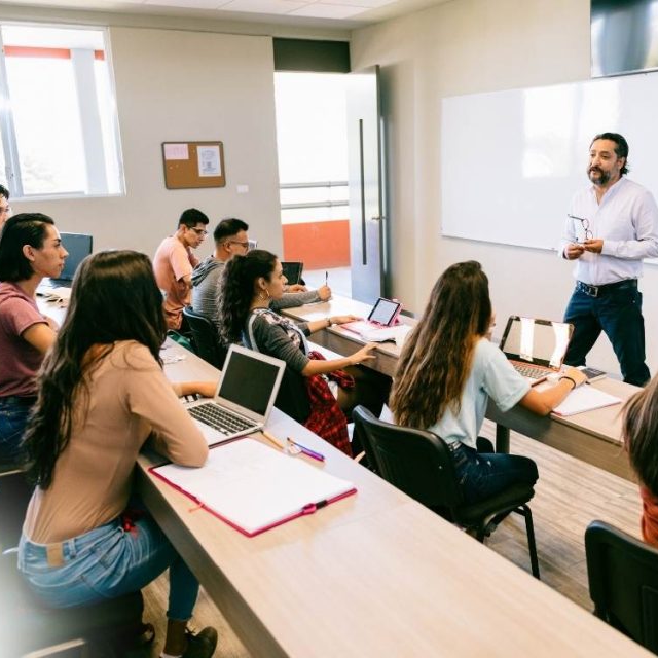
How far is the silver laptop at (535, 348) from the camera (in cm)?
260.0
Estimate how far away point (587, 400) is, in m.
2.250
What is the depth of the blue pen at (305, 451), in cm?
185.3
